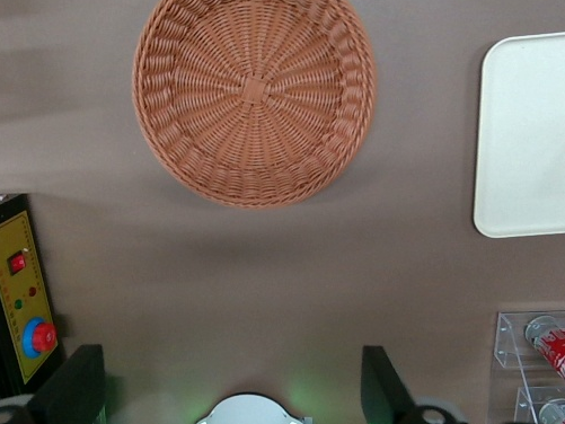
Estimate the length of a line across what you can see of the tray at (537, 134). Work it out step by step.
True span ≈ 26.7 cm
Edge pixels: (550, 34), (550, 233)
Apparent span = 233 − 34 = 199 px
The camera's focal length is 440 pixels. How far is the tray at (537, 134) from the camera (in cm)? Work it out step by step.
Depth = focal length × true span / apparent span = 440 × 26.7 / 199 = 59.0 cm
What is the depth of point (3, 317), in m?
0.574
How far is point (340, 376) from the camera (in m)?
0.714
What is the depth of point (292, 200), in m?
0.562
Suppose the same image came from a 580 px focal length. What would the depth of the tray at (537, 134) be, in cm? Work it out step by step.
Depth = focal length × true span / apparent span = 580 × 26.7 / 199 = 77.8 cm
